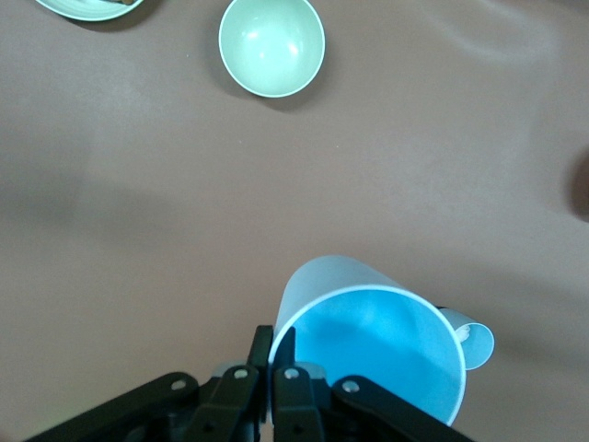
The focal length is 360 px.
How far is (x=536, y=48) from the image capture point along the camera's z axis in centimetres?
54.5

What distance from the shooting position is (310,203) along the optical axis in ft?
1.80

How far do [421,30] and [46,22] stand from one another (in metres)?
0.52

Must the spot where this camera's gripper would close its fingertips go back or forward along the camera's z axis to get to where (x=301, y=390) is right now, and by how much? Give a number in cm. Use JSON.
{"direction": "back", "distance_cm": 5.6}

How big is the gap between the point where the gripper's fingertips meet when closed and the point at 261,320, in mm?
422

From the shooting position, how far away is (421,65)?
0.53 metres

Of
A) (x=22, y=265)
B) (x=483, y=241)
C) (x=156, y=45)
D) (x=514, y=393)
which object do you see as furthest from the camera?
(x=514, y=393)

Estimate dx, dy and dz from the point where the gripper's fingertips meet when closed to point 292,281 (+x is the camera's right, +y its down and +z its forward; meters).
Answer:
(0.007, -0.032, 0.029)

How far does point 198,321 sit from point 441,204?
0.43m

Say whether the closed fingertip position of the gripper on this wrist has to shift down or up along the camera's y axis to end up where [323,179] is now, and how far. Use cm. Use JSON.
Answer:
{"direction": "up", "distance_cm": 13.2}

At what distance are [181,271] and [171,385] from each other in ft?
1.50

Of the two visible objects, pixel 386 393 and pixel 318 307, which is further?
pixel 318 307

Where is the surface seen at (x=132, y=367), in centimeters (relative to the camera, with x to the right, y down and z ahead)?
(-26.2, 22.8, 56.5)

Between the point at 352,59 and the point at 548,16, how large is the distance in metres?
0.31

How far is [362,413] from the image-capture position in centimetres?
10.0

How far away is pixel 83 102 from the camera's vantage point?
0.49m

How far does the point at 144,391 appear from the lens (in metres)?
0.11

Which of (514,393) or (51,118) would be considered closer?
(51,118)

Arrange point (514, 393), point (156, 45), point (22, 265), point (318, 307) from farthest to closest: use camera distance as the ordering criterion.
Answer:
point (514, 393)
point (22, 265)
point (156, 45)
point (318, 307)

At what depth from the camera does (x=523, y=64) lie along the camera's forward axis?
1.796ft

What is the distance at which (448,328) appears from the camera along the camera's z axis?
140 mm

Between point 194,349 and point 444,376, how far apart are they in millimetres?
497

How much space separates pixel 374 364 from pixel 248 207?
38.0cm

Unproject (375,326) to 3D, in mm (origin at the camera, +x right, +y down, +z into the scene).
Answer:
(46, 59, 207)

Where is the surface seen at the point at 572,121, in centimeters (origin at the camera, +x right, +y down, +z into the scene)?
(44.6, -16.8, 57.3)

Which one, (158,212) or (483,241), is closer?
(158,212)

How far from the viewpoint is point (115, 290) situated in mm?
539
